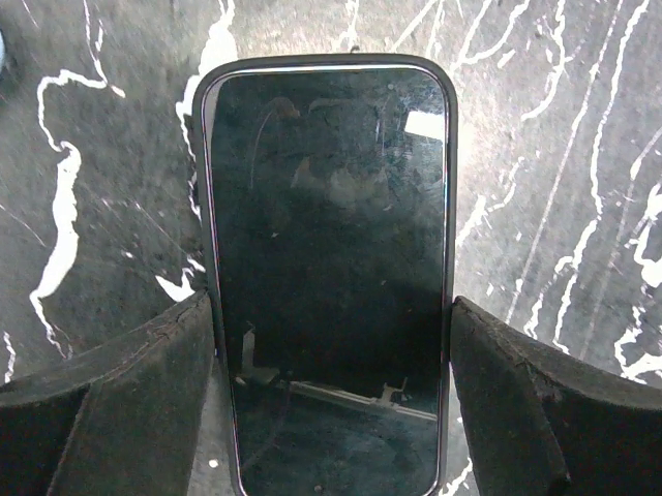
Query: Point (504, 442) and point (484, 206): distance?
A) 0.13 metres B) 0.09 metres C) 0.18 metres
Result: B)
Query: I'd like the distance from the camera to point (310, 467).
A) 0.15 metres B) 0.10 metres C) 0.06 metres
Result: A)
Query: Let me know the depth of point (504, 442).
A) 0.18 metres B) 0.34 metres C) 0.09 metres
Result: C)
Query: Please report the distance between the lens and point (118, 116).
A) 0.02 metres B) 0.13 metres C) 0.07 metres D) 0.03 metres
Result: B)
Query: By how much does the camera's distance to point (484, 206) exceed its distance to point (55, 148)?
A) 0.05 metres B) 0.03 metres C) 0.08 metres
Result: B)
Query: camera to point (508, 36) distance pls
A) 0.15 metres B) 0.03 metres C) 0.07 metres D) 0.02 metres
Result: A)
